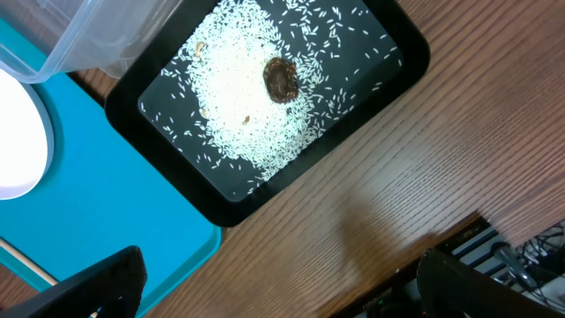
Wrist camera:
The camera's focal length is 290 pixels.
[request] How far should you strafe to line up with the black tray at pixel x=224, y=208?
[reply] Left by 0.068 m
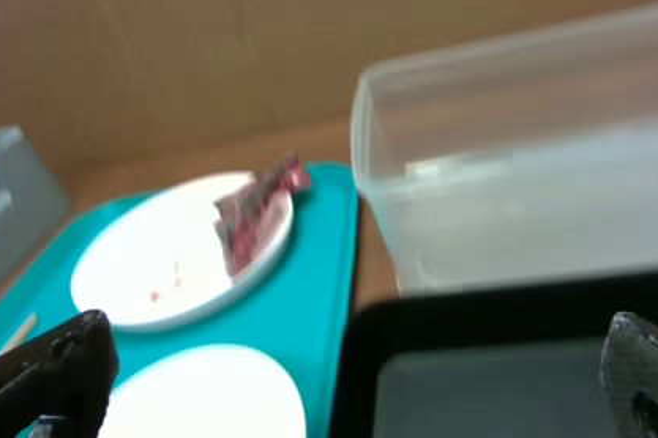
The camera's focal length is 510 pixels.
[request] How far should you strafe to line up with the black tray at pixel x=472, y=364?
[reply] Right by 0.063 m
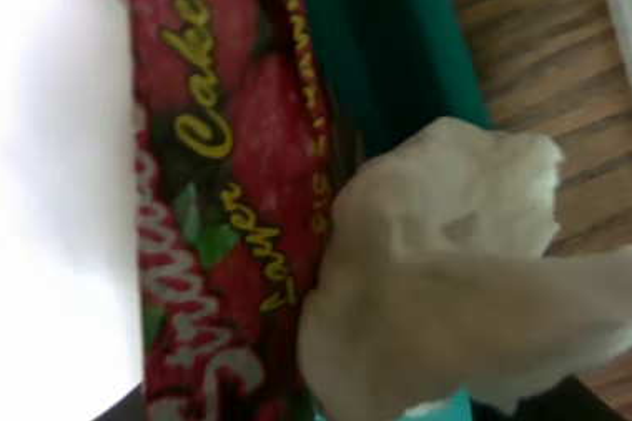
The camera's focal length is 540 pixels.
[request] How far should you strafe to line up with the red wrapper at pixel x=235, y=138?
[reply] Left by 0.015 m
